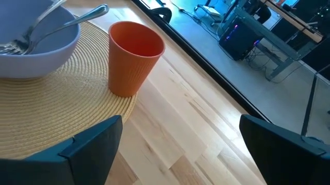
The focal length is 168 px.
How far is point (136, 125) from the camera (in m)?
0.272
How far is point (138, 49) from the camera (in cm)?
28.5
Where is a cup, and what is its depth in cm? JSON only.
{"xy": [133, 58], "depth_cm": 21.6}
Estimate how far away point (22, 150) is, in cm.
18.9
